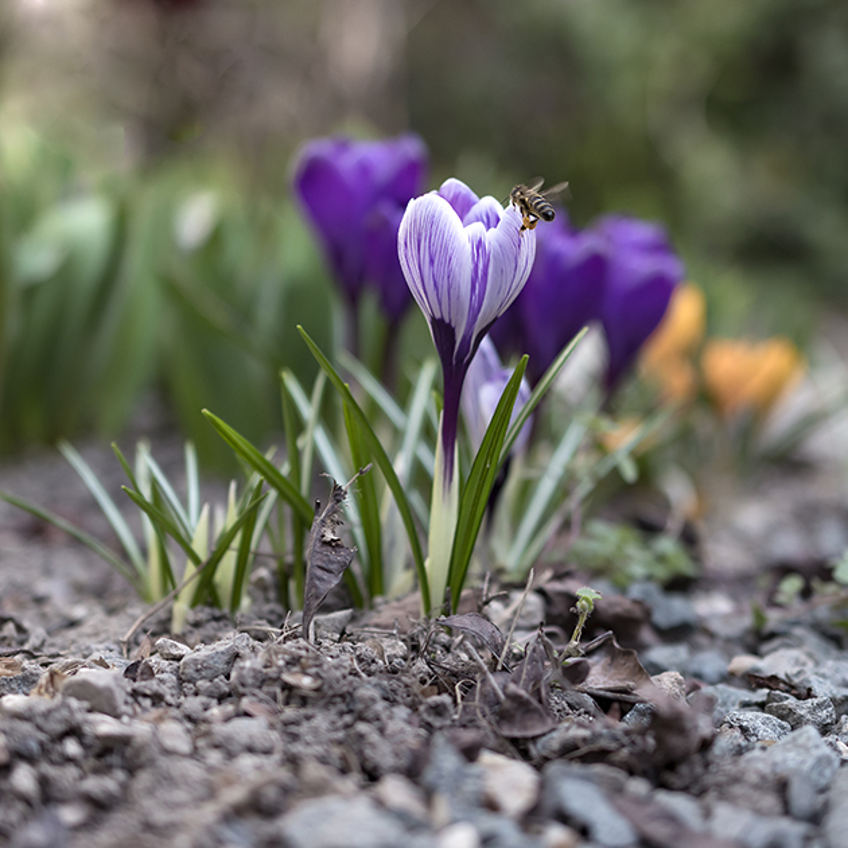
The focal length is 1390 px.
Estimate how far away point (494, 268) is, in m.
0.370
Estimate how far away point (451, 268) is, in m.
0.369
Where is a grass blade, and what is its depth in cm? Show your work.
Location: (380, 463)
Edge pixels: (302, 329), (431, 609)
Apparent span = √((431 - 302)² + (609 - 329)²) = 308 px
Physical span ≈ 8.8 cm
Distance = focal length · physical span / apparent span = 1390 · 8.8 / 308 = 39.7 cm
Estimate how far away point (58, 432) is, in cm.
66.7
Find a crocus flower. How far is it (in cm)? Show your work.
Location: (458, 316)
Edge pixels: (434, 599), (466, 187)
Apparent span = √((466 - 434)² + (599 - 187)²) = 413 px
Physical span ≈ 11.1 cm
Distance = focal length · physical span / apparent span = 1390 · 11.1 / 413 = 37.4 cm
